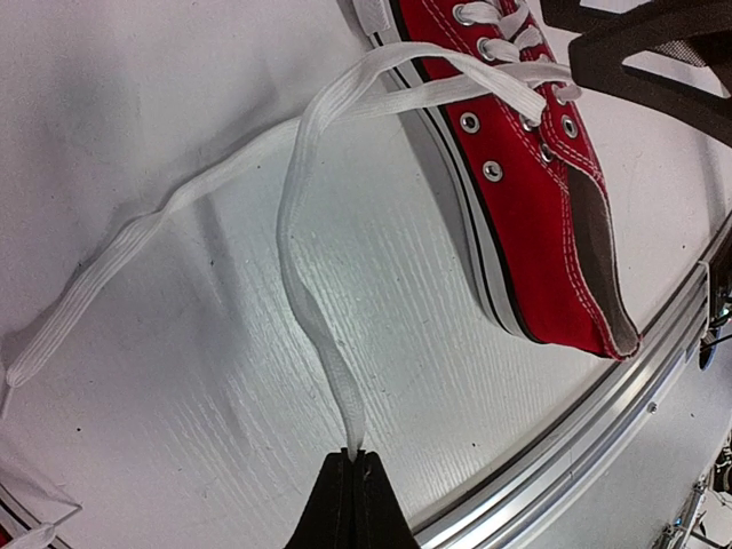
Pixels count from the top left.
> How far away from the viewer does the surface at column 556, row 336 sit? Give it in cm. Answer in JSON.
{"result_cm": 16.3}
> What is the distance between the surface at column 586, row 353 and the metal rail at column 572, row 429, measured point to point? Give it in cm. Answer in JSON.
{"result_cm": 5.5}
> Please tell me the depth of the surface at column 130, row 506 as seen from the camera. Give it in cm. Answer in JSON.
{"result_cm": 13.7}
> Find the distance between the metal rail at column 572, row 429 and the camera. Give it in cm. Answer in JSON.
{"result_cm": 23.0}
